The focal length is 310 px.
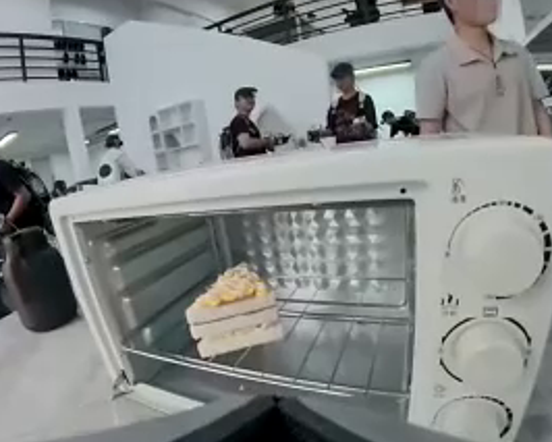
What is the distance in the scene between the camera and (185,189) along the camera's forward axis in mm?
206

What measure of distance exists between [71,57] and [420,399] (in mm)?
6326

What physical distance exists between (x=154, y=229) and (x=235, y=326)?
0.590ft

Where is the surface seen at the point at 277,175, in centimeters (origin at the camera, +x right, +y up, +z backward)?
(0.1, 2.6, -17.6)

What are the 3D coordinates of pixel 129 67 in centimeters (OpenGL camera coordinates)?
(-233.7, 248.6, -455.0)

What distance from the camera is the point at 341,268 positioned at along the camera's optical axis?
1.460ft

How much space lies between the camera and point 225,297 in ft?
0.94

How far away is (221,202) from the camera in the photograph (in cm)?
20.0

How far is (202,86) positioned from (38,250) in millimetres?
4157

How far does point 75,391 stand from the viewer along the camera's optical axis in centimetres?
37.7

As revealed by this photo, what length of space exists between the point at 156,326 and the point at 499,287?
0.38m

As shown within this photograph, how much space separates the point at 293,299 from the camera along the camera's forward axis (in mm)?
495

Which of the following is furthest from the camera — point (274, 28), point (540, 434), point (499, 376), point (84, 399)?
point (274, 28)

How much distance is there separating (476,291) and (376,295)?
0.30 m

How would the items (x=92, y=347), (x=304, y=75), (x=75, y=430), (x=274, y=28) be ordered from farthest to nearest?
(x=274, y=28) > (x=304, y=75) > (x=92, y=347) > (x=75, y=430)

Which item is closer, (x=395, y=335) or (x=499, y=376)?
(x=499, y=376)

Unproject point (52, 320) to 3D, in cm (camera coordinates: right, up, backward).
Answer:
(-47.5, -20.5, -56.4)

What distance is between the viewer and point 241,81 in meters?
4.00

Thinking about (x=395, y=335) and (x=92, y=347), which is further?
(x=92, y=347)

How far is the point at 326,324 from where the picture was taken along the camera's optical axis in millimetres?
446

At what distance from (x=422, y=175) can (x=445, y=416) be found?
0.16 meters

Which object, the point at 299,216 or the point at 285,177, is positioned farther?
the point at 299,216

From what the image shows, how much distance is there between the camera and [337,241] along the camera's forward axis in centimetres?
43.4
